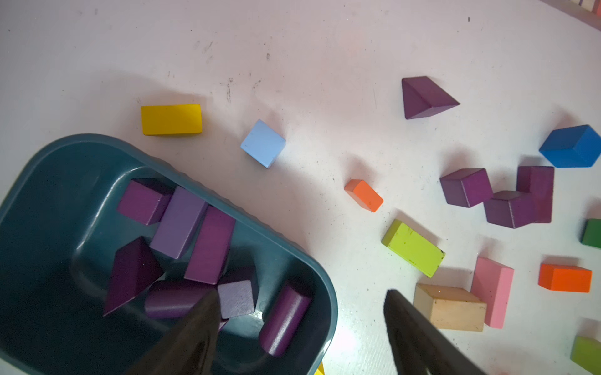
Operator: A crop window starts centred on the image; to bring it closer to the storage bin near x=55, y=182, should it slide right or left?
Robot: Left.
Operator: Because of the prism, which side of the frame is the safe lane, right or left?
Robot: Left.
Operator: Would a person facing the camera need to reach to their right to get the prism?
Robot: No.
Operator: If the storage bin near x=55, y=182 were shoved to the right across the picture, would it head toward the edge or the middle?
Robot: The middle.
